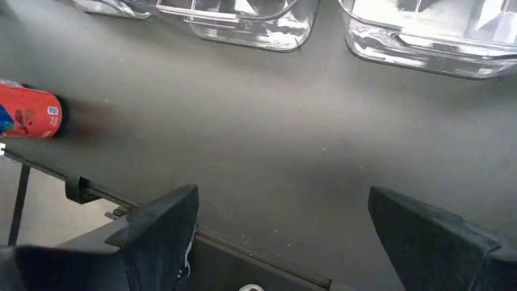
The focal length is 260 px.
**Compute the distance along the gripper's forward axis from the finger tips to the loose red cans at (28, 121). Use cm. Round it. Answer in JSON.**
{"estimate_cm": 22}

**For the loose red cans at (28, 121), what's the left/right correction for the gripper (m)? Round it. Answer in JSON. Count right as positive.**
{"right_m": -0.30}

